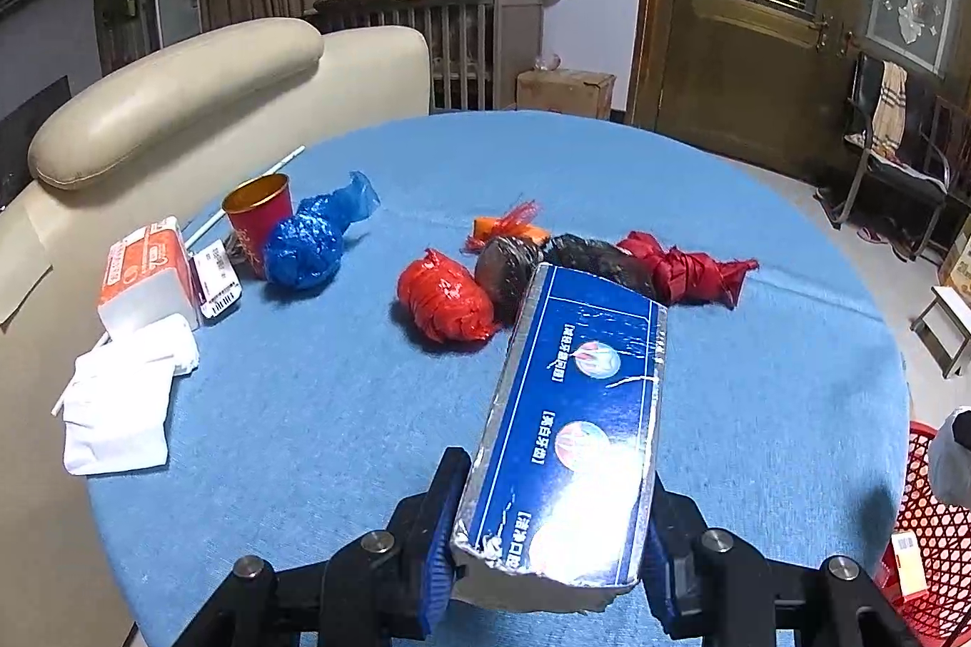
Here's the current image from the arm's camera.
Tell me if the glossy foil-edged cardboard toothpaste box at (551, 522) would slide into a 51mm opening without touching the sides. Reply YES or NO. YES
